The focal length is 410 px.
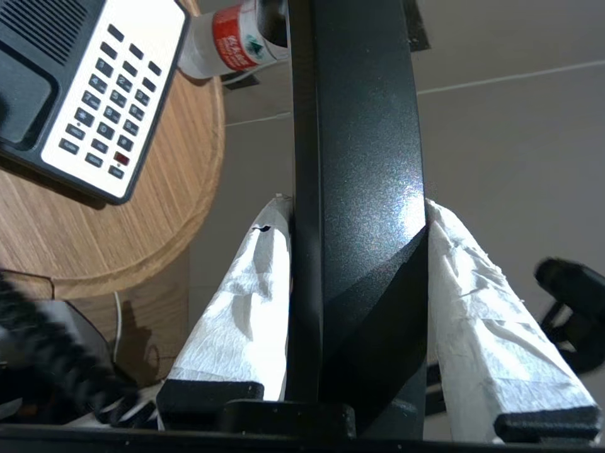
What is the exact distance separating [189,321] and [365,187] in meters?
1.364

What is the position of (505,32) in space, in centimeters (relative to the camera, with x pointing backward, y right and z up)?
(-79.2, 40.1, 38.4)

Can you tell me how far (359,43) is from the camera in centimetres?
10.4

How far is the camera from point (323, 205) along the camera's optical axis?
95 millimetres

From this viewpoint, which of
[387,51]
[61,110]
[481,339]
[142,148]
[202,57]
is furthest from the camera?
[202,57]

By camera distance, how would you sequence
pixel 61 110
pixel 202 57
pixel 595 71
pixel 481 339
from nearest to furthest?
pixel 481 339 → pixel 61 110 → pixel 202 57 → pixel 595 71

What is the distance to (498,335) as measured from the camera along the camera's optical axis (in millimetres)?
69

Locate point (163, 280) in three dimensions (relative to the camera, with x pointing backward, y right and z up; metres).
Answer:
(-1.297, -0.432, -0.169)

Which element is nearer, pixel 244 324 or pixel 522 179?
pixel 244 324

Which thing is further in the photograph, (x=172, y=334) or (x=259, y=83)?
(x=172, y=334)

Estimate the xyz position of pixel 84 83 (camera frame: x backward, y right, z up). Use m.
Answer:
(-0.330, -0.172, 0.113)

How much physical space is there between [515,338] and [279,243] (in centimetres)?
5.0

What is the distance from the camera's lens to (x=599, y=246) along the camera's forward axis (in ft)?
2.816

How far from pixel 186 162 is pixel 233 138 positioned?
2.706 feet

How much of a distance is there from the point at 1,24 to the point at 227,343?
32.0cm

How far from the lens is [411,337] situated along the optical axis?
3.76 inches

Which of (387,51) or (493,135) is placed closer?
(387,51)

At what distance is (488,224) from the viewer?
0.963 m

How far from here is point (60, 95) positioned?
31.5 centimetres

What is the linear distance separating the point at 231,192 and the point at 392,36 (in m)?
1.208

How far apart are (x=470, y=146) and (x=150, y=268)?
2.754 feet

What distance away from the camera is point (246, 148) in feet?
4.196

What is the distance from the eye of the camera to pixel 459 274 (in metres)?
0.082
